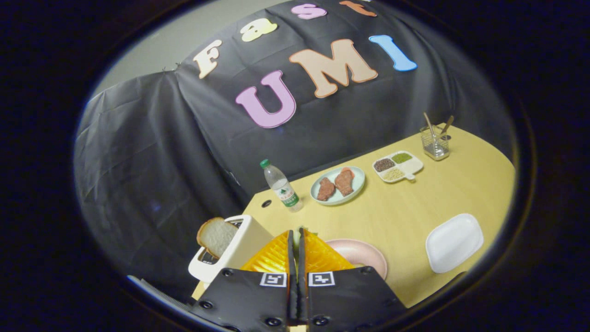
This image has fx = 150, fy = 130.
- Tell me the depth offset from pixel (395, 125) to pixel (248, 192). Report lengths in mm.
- 352 mm
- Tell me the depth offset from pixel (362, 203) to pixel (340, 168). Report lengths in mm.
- 210 mm
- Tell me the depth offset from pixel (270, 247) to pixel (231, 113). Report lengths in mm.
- 657 mm
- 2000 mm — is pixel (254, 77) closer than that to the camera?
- Yes
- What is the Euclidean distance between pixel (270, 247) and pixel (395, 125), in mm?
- 829 mm
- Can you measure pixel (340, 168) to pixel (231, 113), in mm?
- 700 mm
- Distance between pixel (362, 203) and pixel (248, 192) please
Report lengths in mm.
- 793 mm
